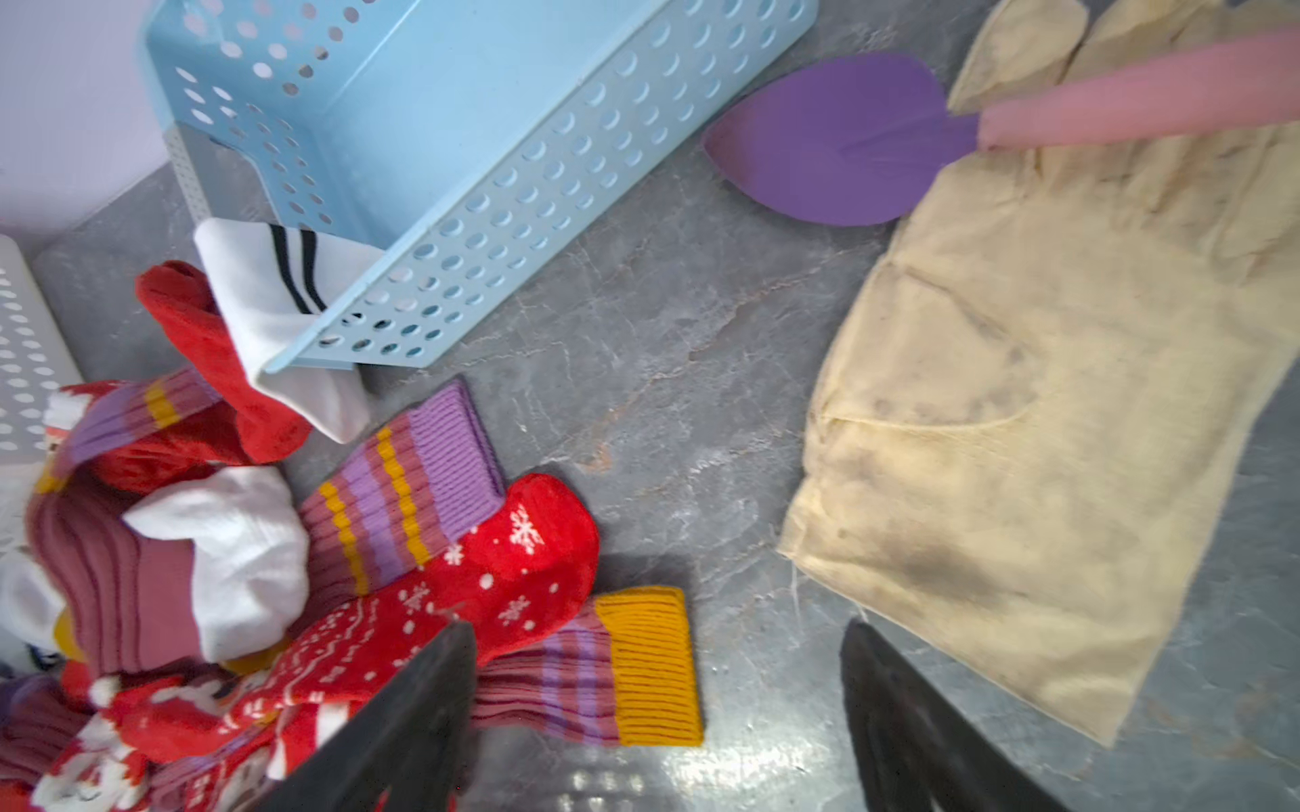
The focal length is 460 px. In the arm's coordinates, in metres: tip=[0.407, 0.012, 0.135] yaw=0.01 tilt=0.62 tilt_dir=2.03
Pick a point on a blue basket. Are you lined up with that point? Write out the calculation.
Blue basket: pixel (444, 130)
Spot straight below the gripper: (732, 536)
Gap right in the image ≈ -0.167 m
Gap up in the image ≈ 0.210 m
Image right, in the arm's axes = (cos(yaw), sin(yaw)) = (cos(0.01), sin(0.01)) = (1.000, 0.010)
Image up, in the arm's axes = (-sin(yaw), cos(yaw)) = (-0.010, 1.000)
Move = gap right · image right + gap up · image up = -0.167 · (1.000, 0.010) + 0.210 · (-0.010, 1.000) = (-0.169, 0.208) m
Target = tip + move = (0.407, 0.012) + (-0.169, 0.208) = (0.238, 0.220) m
Length of the move = √((-0.169)² + 0.208²) = 0.268 m
Lined up (within 0.02 m)? 0.268 ≥ 0.02, so no
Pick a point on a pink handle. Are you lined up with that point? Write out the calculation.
Pink handle: pixel (1139, 111)
Spot straight below the gripper: (732, 536)
Gap right in the image ≈ 0.139 m
Gap up in the image ≈ 0.144 m
Image right, in the arm's axes = (cos(yaw), sin(yaw)) = (cos(0.01), sin(0.01)) = (1.000, 0.010)
Image up, in the arm's axes = (-sin(yaw), cos(yaw)) = (-0.010, 1.000)
Move = gap right · image right + gap up · image up = 0.139 · (1.000, 0.010) + 0.144 · (-0.010, 1.000) = (0.138, 0.145) m
Target = tip + move = (0.407, 0.012) + (0.138, 0.145) = (0.545, 0.157) m
Length of the move = √(0.138² + 0.145²) = 0.200 m
Lined up (within 0.02 m)? 0.200 ≥ 0.02, so no
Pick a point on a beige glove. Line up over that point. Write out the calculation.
Beige glove: pixel (1063, 353)
Spot straight below the gripper: (732, 536)
Gap right in the image ≈ 0.124 m
Gap up in the image ≈ 0.073 m
Image right, in the arm's axes = (cos(yaw), sin(yaw)) = (cos(0.01), sin(0.01)) = (1.000, 0.010)
Image up, in the arm's axes = (-sin(yaw), cos(yaw)) = (-0.010, 1.000)
Move = gap right · image right + gap up · image up = 0.124 · (1.000, 0.010) + 0.073 · (-0.010, 1.000) = (0.123, 0.074) m
Target = tip + move = (0.407, 0.012) + (0.123, 0.074) = (0.530, 0.086) m
Length of the move = √(0.123² + 0.074²) = 0.144 m
Lined up already (within 0.02 m)? 0.144 ≥ 0.02, so no
